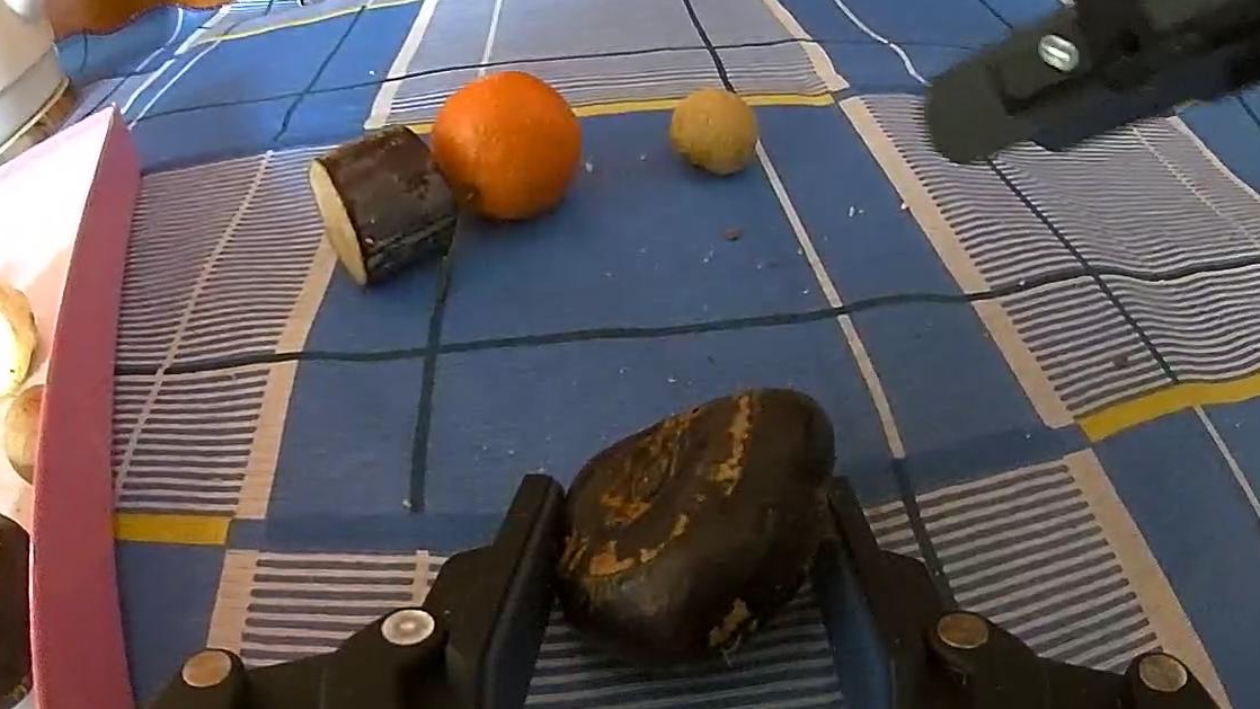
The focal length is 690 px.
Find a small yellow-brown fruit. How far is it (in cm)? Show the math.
Pixel: (713, 131)
Endpoints: (668, 133), (757, 133)
Apparent size = 757 - 668 = 89 px
Physical size ≈ 2.7 cm
Depth = focal length × physical size / apparent size = 690 × 2.7 / 89 = 20.9 cm
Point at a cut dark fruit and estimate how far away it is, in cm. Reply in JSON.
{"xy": [387, 204], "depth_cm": 15.5}
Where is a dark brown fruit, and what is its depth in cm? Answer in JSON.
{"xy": [702, 523], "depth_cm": 8.9}
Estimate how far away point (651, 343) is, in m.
0.157
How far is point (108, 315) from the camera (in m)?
0.144
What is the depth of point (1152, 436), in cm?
13.3
